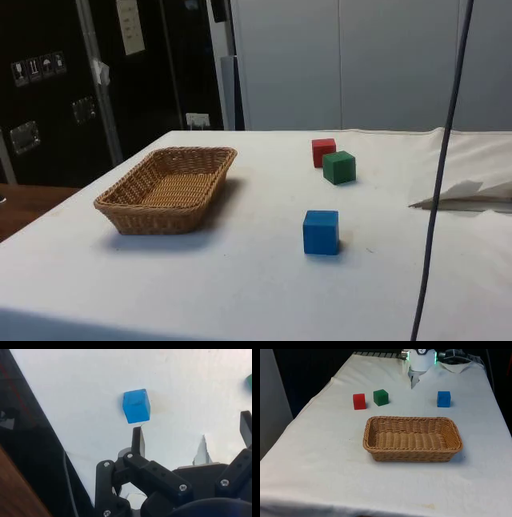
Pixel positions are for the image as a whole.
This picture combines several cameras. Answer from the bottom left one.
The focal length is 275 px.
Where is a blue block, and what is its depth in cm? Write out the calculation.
Position in the image: (136, 405)
Edge pixels: (133, 390), (139, 422)
Span in the image = sqrt((139 - 133)^2 + (422 - 390)^2) = 33 px
Physical span ≈ 7.0 cm
Depth = focal length * physical span / span in the image = 275 * 7.0 / 33 = 58.3 cm
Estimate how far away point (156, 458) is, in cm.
75.0
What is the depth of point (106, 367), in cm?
56.4
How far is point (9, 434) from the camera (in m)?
1.700
